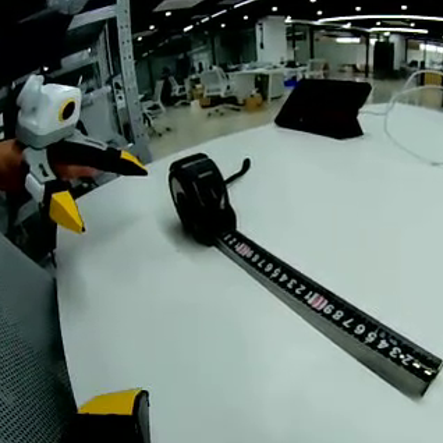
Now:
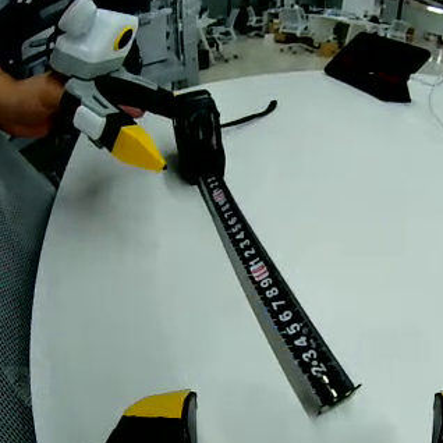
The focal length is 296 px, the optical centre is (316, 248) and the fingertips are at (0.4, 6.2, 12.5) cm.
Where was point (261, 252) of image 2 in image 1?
[312, 286]
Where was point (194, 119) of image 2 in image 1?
[202, 181]
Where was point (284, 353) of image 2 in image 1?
[372, 358]
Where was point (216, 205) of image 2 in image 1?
[245, 258]
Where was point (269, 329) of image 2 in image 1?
[349, 344]
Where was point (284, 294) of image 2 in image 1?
[350, 312]
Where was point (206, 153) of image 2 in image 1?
[217, 214]
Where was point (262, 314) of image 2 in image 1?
[336, 334]
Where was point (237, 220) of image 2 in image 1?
[274, 266]
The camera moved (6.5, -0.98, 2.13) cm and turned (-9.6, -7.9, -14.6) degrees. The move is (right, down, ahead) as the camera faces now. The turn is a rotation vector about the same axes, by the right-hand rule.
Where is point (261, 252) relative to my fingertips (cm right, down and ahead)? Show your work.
Match in image 1: (312, 286)
Lens distortion: small
Corrected for the turn = (312, 286) rotated by (9.6, 7.9, 14.6) degrees = (349, 240)
Parallax in x = 349 - 261 = 88 px
Pixels from centre = 349 - 316 = 33 px
Depth = (focal length * move right - pixels from centre * move ahead) / parallax = (296 * 6.5 - 33 * 2.13) / 88 = (1924 - 70.29) / 88 = 1853.71 / 88 = 21.1 cm
Right of the camera = (x - centre x) * depth / focal length = (261 - 316) * 21.1 / 296 = -3.9 cm
Down from the camera = (y - centre y) * depth / focal length = (252 - 248) * 21.1 / 296 = 0.3 cm
Offset = (right, down, depth) - fingertips = (-3.9, 0.3, 21.1) - (0.4, 6.2, 12.5) = (-4.3, -5.9, 8.6) cm
Would the fingertips close on that exact spot? no
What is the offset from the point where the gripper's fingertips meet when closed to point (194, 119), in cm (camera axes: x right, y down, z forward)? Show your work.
Match in image 1: (202, 181)
Lens distortion: too large to triangulate
Estimated depth ~ 24.1 cm
Right of the camera ~ -11.4 cm
Down from the camera ~ -12.2 cm
Offset = (right, down, depth) - fingertips = (-11.4, -12.2, 24.1) - (0.4, 6.2, 12.5) = (-11.8, -18.4, 11.6) cm
Would the fingertips close on that exact spot? no
